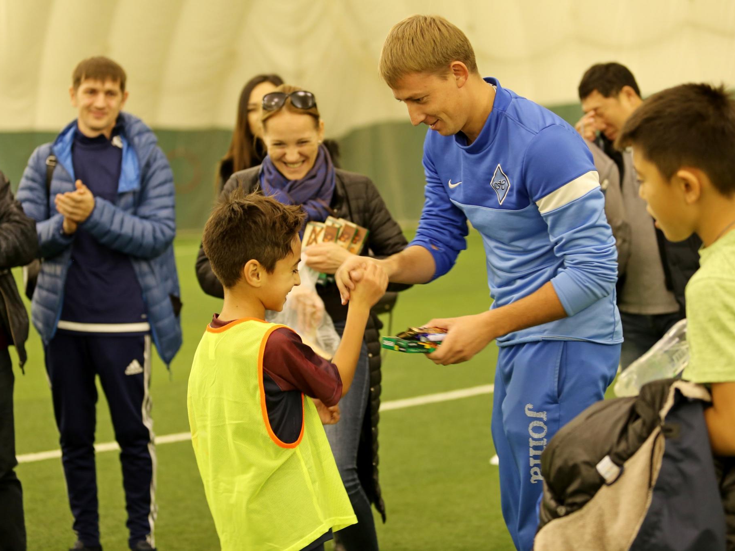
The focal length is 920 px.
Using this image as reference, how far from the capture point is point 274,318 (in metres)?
3.99

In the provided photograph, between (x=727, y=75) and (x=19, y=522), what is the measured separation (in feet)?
44.0

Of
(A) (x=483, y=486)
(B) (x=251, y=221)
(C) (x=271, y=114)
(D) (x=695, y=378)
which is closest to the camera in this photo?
(D) (x=695, y=378)

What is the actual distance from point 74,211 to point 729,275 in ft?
10.6

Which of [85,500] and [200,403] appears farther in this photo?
[85,500]

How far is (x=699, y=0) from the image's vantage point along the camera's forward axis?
14.7 m

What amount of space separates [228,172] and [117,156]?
1.90 feet

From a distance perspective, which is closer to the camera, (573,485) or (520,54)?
(573,485)

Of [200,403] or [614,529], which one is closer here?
[614,529]

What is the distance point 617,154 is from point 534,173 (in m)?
2.64

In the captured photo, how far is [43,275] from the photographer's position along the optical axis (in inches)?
182

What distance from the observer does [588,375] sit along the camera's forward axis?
2951 mm

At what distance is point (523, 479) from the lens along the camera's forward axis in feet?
9.90

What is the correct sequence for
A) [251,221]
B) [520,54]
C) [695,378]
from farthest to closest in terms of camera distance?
[520,54], [251,221], [695,378]

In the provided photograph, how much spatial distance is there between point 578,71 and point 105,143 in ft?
42.2

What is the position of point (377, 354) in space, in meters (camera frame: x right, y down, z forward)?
(0.04, 0.36, 4.18)

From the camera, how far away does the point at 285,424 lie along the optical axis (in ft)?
9.16

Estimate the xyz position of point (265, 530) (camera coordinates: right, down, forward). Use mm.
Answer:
(-308, 770, 2783)

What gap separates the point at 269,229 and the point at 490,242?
2.62 ft

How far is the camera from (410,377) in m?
8.12

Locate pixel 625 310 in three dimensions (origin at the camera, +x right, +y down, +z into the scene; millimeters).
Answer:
(1470, 198, 5253)

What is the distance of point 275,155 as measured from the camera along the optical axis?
4.05 m

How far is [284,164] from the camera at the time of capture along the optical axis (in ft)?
13.4
